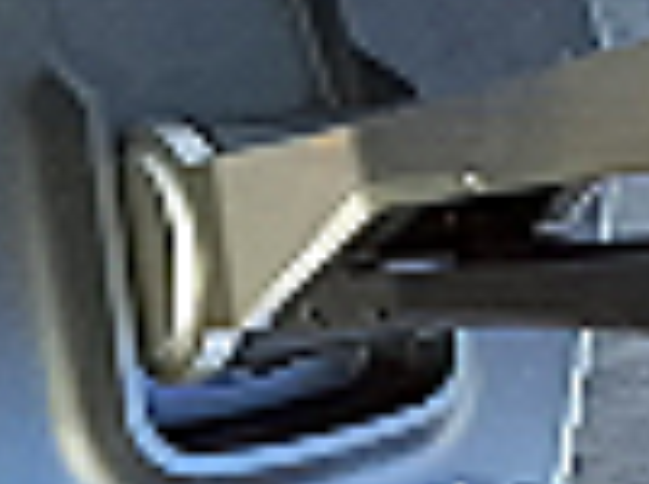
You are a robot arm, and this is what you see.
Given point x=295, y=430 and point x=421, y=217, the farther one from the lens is point x=295, y=430.
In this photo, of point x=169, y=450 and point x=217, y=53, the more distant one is point x=217, y=53.
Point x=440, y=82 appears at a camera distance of 0.603 m.
